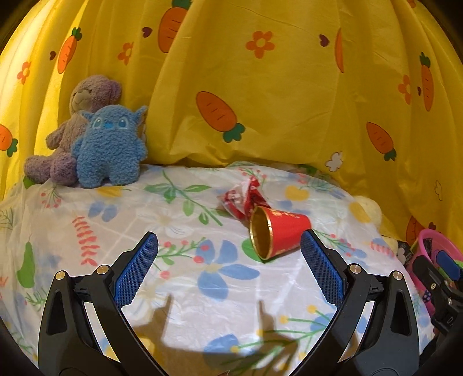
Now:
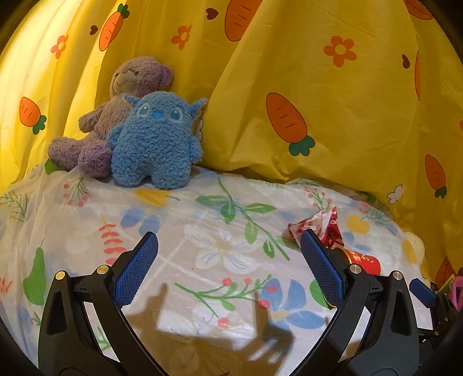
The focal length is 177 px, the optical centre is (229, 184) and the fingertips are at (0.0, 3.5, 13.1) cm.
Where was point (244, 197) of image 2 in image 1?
[184, 182]
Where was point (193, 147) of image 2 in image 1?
[139, 148]
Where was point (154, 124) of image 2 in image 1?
[106, 133]
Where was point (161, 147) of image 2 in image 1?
[113, 151]
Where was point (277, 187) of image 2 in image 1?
[213, 171]
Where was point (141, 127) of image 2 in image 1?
[97, 137]
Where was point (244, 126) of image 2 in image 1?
[179, 123]
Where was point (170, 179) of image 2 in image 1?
[123, 176]
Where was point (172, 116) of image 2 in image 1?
[120, 125]
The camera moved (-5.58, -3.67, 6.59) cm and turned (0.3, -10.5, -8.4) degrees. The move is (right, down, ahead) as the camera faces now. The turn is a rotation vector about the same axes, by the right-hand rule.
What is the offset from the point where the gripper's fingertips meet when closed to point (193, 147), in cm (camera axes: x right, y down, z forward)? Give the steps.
Same point in image 1: (139, 148)
Lens distortion: too large to triangulate
Depth ≈ 34.0 cm
Right of the camera ≈ -7.1 cm
Down from the camera ≈ -7.3 cm
Offset = (right, down, depth) - fingertips = (-7.1, -7.3, 34.0) - (0.0, 3.5, 13.1) = (-7.1, -10.8, 20.9) cm
Between the fingers? no
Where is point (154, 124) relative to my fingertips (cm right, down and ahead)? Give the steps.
Same point in image 1: (106, 133)
Lens distortion: too large to triangulate
Depth ≈ 28.9 cm
Right of the camera ≈ -13.6 cm
Down from the camera ≈ -11.0 cm
Offset = (right, down, depth) - fingertips = (-13.6, -11.0, 28.9) - (0.0, 3.5, 13.1) = (-13.6, -14.5, 15.8) cm
Between the fingers? no
